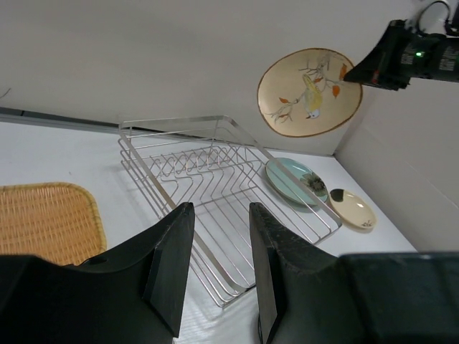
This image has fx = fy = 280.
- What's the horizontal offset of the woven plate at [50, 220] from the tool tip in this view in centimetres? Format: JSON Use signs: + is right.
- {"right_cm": -28.1}
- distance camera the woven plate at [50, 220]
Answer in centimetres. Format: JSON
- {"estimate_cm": 44.1}
